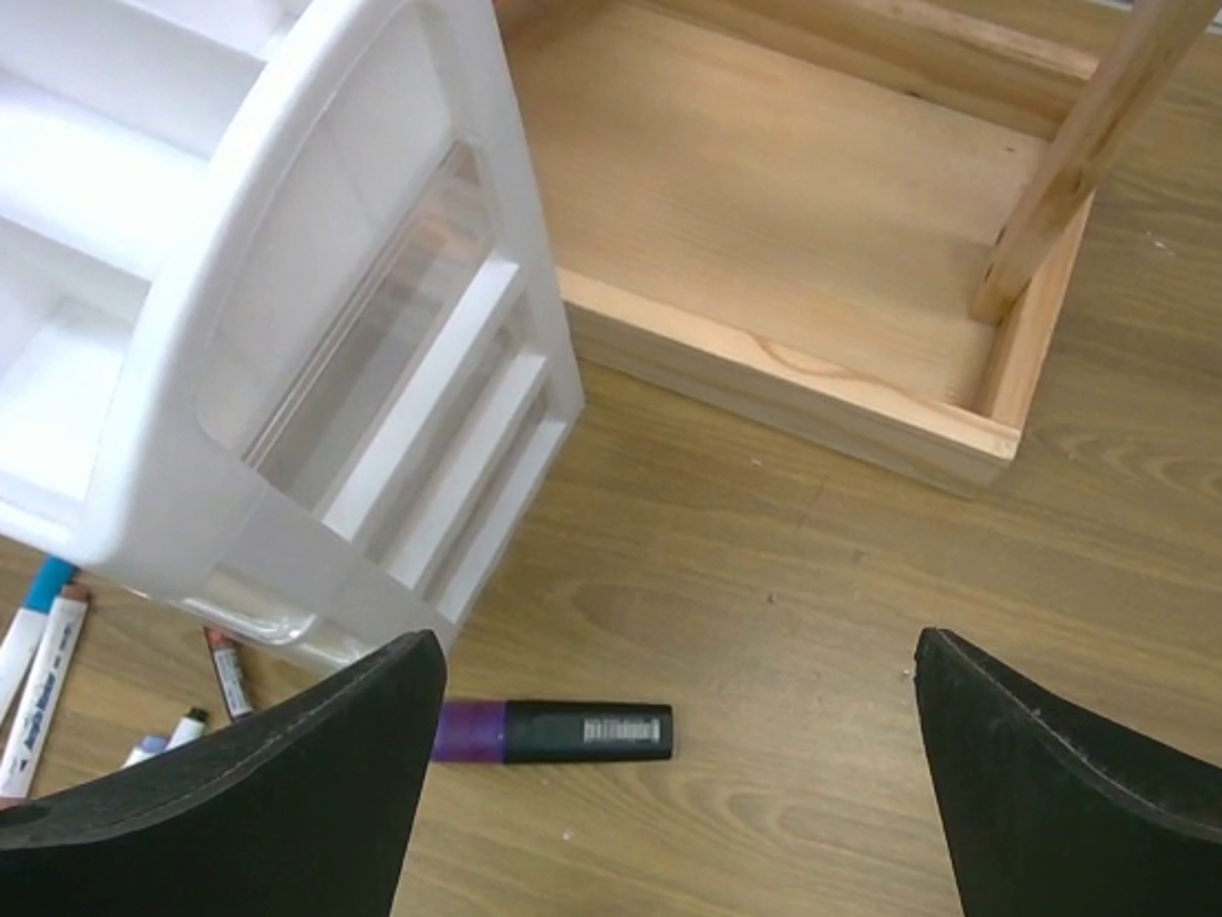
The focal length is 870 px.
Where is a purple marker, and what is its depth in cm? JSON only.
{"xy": [479, 732], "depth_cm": 37.3}
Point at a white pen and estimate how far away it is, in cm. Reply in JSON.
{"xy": [67, 619], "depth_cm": 38.8}
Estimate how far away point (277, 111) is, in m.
0.167
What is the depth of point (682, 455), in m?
0.430
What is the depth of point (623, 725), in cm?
37.8
